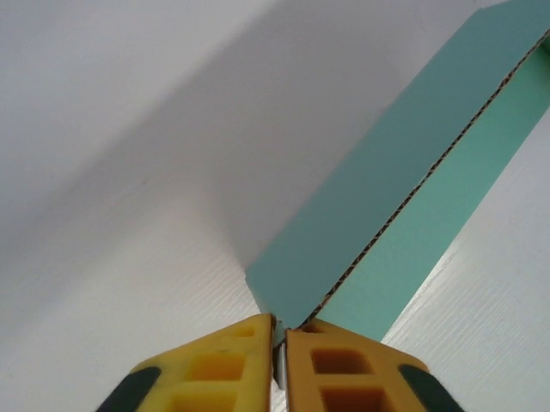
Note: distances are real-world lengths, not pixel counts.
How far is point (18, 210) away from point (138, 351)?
0.355 feet

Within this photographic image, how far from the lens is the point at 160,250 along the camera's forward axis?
20.6 centimetres

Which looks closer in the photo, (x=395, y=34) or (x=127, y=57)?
(x=127, y=57)

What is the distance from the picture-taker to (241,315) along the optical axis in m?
0.211

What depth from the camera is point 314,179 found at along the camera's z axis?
0.224 metres

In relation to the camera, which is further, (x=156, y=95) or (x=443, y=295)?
(x=443, y=295)

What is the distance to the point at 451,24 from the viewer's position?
0.249 meters

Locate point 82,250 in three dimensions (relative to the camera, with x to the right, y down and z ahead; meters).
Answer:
(-0.112, 0.026, 0.198)

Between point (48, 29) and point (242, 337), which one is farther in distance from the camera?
point (48, 29)

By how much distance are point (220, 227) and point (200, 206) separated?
1.8 cm

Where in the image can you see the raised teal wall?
(387, 197)

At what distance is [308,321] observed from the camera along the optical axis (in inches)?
3.29

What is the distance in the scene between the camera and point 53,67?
0.201 metres

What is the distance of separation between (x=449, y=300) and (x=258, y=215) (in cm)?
14.5

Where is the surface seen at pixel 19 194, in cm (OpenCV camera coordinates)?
(-14.7, -0.7, 19.4)

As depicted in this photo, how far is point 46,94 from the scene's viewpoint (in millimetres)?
199

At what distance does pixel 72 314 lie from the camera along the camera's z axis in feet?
0.641

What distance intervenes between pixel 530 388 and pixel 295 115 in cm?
25.4
